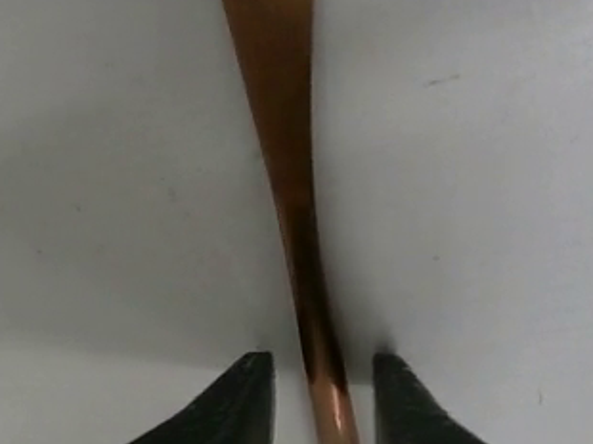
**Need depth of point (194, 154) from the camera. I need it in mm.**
About 122 millimetres from the camera.

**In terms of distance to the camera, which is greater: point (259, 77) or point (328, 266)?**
Point (328, 266) is the more distant one.

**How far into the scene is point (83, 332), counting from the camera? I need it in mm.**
I'd say 152 millimetres.

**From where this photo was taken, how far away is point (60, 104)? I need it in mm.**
Maybe 121 millimetres.

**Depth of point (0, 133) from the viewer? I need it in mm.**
Roughly 126 millimetres.

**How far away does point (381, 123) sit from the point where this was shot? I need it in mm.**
It's 114 millimetres away.

